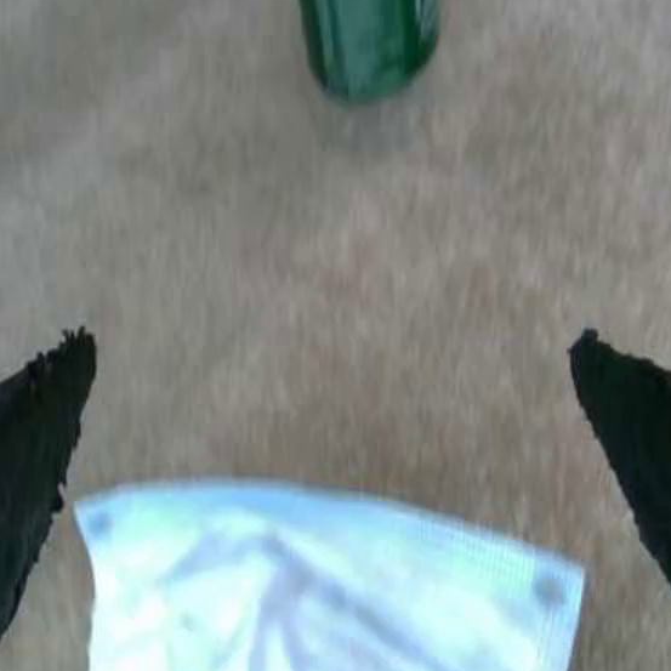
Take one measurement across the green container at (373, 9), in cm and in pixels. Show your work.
True span ≈ 5.7 cm
Opposite edges: (301, 11), (438, 9)
Span in pixels = √((438 − 301)² + (11 − 9)²) = 137 px
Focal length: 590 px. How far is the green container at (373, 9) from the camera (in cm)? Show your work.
Distance = focal length × true span / span in pixels = 590 × 5.7 / 137 = 24.5 cm
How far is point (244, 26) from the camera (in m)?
0.32
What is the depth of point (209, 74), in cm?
31.7
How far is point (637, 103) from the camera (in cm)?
25.8
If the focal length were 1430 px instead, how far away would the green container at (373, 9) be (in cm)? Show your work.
Distance = focal length × true span / span in pixels = 1430 × 5.7 / 137 = 59.5 cm
